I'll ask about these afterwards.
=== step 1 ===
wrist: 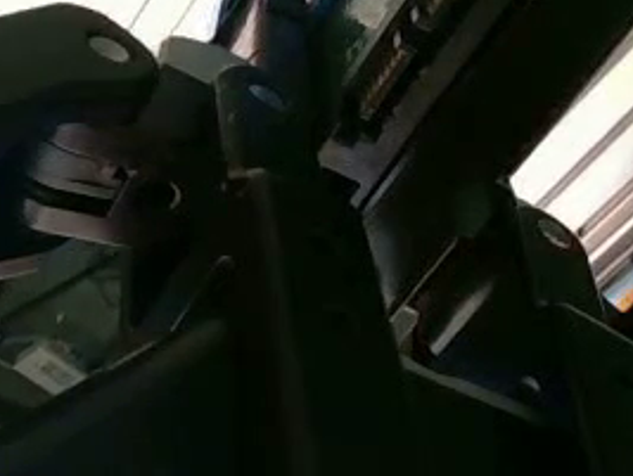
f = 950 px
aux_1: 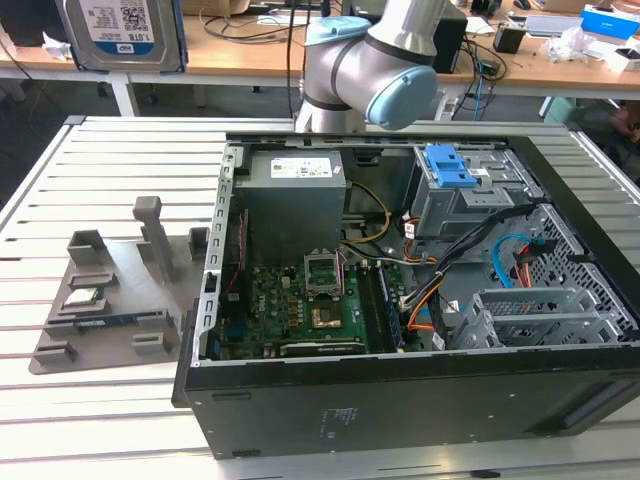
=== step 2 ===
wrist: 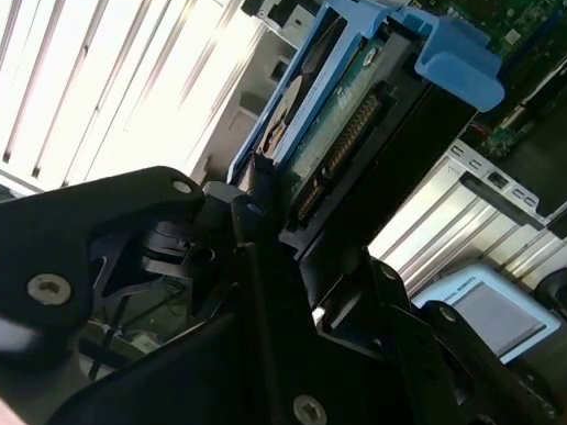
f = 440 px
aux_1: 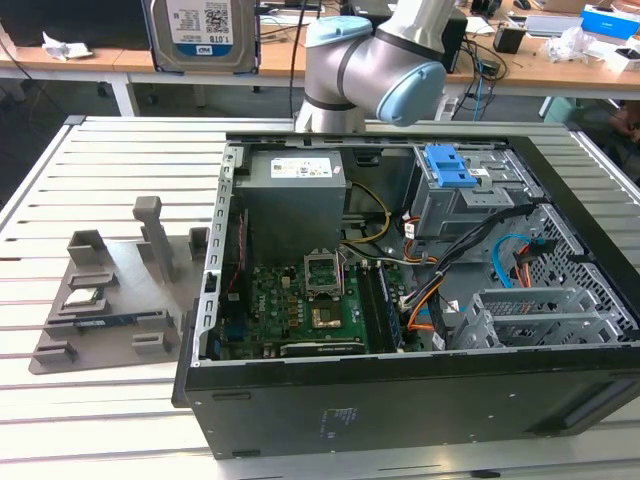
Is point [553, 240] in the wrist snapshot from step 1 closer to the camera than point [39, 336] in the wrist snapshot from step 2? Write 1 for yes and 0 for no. 0
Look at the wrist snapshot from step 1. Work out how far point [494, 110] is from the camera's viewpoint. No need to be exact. ~5 inches.
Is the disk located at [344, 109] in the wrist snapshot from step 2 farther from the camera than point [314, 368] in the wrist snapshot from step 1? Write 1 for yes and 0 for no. 1
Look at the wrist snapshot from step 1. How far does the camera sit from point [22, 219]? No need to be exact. ~4 inches.
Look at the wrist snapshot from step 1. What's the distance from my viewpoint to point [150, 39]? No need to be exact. ~23 inches.
